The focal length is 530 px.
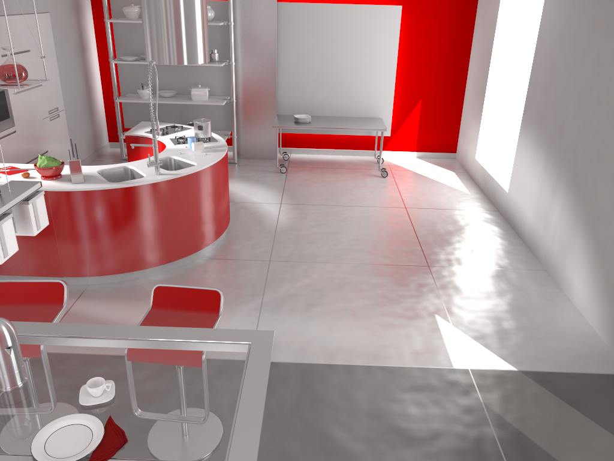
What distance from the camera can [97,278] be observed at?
179 inches

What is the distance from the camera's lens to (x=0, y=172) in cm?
446

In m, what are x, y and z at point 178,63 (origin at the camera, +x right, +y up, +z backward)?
(-1.25, 1.62, -5.19)

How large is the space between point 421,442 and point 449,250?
265 centimetres

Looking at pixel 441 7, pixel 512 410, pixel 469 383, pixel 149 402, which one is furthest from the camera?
pixel 441 7

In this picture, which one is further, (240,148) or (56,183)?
(240,148)

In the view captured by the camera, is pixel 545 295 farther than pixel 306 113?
No

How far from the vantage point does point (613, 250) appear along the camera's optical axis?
390 centimetres

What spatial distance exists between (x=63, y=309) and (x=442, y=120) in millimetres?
6629

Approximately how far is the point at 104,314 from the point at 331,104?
483 cm

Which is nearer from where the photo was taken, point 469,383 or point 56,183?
point 469,383

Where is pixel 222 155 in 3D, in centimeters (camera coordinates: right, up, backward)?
(-81, 72, -512)

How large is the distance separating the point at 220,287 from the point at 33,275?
1564 millimetres

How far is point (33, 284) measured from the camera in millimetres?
2896

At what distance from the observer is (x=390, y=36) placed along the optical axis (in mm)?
7396

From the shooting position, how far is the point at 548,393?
11.3 feet

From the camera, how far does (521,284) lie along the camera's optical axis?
474cm

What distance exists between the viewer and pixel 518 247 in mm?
5446

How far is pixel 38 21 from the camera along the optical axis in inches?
244

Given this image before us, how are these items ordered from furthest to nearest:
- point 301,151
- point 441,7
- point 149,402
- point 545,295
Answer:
point 301,151 → point 441,7 → point 545,295 → point 149,402

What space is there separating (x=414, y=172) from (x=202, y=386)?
6.21 meters

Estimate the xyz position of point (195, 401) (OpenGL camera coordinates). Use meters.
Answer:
(-0.39, -0.60, -1.87)

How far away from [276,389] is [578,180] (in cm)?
304
